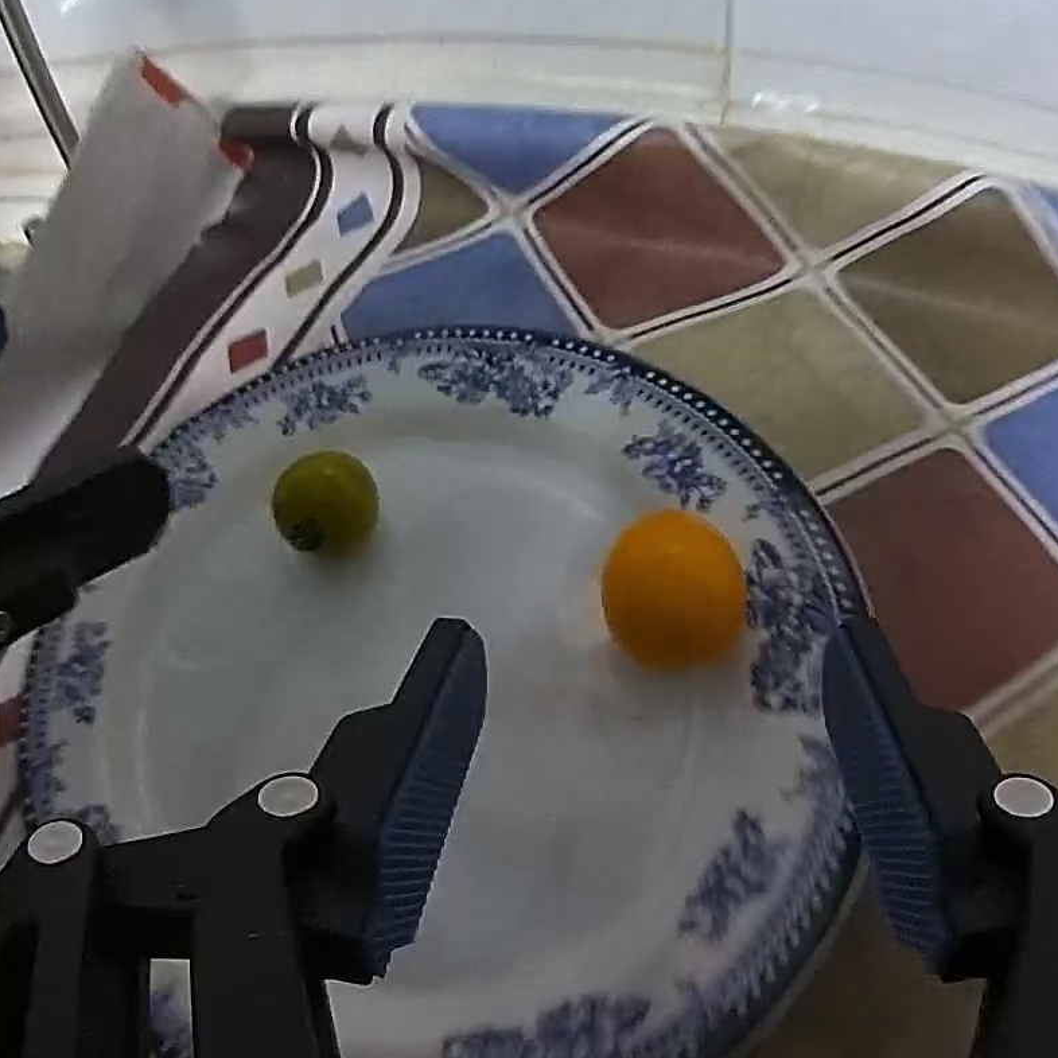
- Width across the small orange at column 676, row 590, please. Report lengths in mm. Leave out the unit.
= 32
